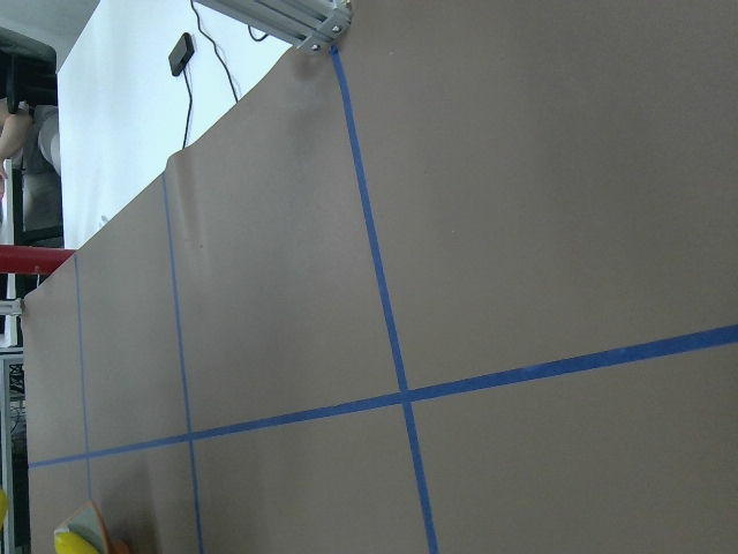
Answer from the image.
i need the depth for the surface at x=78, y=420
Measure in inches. 40.7
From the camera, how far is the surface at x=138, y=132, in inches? 44.6
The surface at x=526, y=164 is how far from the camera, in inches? 15.9
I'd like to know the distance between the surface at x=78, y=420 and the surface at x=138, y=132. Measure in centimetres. 60.2
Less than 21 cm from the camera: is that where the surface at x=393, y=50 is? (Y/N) N
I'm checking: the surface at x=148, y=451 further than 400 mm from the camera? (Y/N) Y
